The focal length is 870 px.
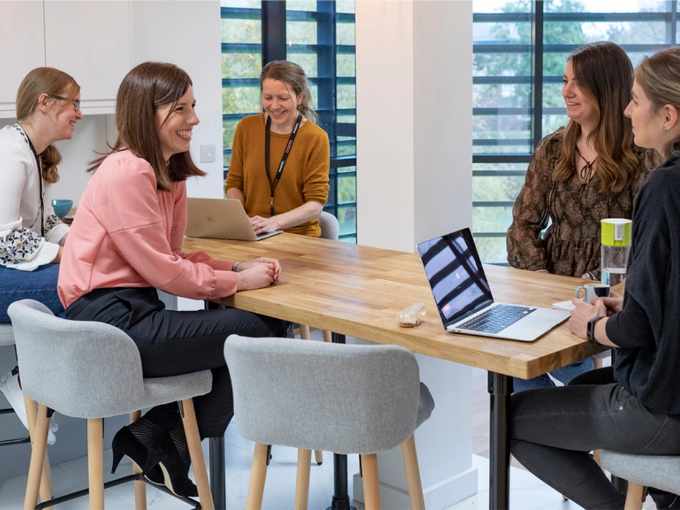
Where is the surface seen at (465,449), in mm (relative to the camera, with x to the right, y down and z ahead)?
(441, 685, 3034)

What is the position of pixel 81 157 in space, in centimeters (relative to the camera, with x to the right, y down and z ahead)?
(-133, -50, 451)

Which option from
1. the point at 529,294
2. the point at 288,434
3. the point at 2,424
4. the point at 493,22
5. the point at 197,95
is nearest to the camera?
the point at 288,434

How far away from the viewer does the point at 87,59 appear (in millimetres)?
4184

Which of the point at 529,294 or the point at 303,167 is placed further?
the point at 303,167

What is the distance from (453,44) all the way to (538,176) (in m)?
0.51

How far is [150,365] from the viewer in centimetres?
228

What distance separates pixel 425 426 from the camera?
2.87 metres

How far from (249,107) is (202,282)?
10.2 ft

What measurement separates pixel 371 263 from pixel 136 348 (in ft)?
2.60

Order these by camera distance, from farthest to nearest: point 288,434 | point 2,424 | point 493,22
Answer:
1. point 493,22
2. point 2,424
3. point 288,434

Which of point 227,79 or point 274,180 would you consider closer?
point 274,180

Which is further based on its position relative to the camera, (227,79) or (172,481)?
(227,79)

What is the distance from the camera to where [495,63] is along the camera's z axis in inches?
235

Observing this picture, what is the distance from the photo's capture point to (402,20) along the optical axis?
9.00 ft

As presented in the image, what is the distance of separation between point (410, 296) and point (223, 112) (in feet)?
10.4

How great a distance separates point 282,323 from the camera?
8.01ft

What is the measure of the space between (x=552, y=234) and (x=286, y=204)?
1.35 metres

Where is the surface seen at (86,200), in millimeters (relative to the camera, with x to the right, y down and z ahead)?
(-680, -148, 2350)

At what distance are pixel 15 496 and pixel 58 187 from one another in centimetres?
177

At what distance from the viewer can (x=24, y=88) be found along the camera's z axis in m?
3.06

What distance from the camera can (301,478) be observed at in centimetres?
229

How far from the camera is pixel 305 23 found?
17.4 feet
